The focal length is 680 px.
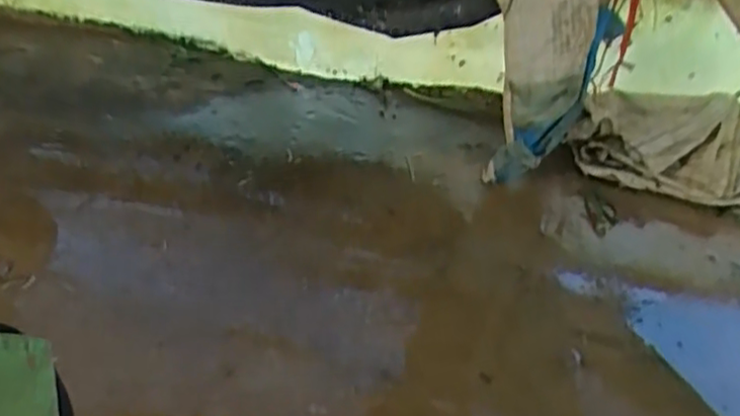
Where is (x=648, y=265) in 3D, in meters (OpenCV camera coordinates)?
(0.431, 0.092, 1.107)

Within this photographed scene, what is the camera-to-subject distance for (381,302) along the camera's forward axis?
1.59 meters

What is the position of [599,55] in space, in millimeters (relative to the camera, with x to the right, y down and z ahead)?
(364, -243, 1147)

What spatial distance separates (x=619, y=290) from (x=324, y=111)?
660 mm

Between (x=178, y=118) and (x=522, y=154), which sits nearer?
(x=522, y=154)

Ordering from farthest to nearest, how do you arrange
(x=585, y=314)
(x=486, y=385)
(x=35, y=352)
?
(x=585, y=314) → (x=486, y=385) → (x=35, y=352)

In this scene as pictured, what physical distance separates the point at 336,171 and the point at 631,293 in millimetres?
512

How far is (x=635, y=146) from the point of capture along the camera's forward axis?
3.982 ft

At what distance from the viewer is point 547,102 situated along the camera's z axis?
115.2 cm

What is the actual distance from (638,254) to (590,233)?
0.08 meters

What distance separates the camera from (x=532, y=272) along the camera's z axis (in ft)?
3.75

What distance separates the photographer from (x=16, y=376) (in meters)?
0.30

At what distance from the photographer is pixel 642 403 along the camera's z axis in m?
0.88

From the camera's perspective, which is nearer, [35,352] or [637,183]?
[35,352]

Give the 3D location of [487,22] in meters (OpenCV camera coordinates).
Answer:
(0.200, -0.320, 1.226)

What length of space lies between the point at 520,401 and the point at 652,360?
0.687ft

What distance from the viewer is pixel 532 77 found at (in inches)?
45.14

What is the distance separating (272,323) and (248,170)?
32.7 cm

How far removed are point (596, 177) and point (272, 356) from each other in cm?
65.9

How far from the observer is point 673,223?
1202mm

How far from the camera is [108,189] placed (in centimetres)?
121.4

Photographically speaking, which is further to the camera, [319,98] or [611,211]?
[319,98]

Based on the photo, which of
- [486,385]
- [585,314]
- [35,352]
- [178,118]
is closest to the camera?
[35,352]
